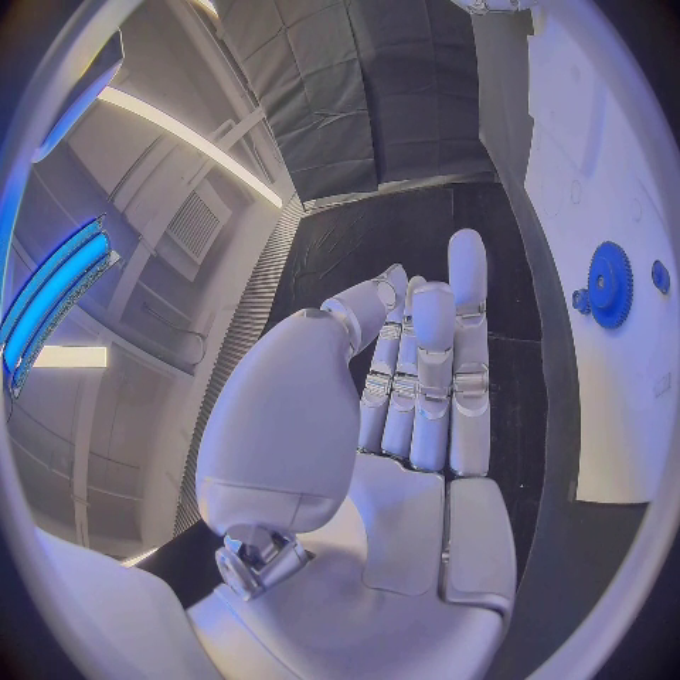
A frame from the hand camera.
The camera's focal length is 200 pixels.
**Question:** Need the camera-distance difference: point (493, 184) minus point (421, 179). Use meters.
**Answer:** -0.206

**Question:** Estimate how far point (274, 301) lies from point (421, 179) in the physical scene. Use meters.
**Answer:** 1.064

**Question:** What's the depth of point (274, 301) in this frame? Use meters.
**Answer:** 1.092

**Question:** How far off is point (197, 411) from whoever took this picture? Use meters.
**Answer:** 1.191

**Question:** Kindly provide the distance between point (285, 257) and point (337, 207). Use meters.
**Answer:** 0.440

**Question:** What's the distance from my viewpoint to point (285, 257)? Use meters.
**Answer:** 1.231

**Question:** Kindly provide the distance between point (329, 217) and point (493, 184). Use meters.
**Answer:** 1.011

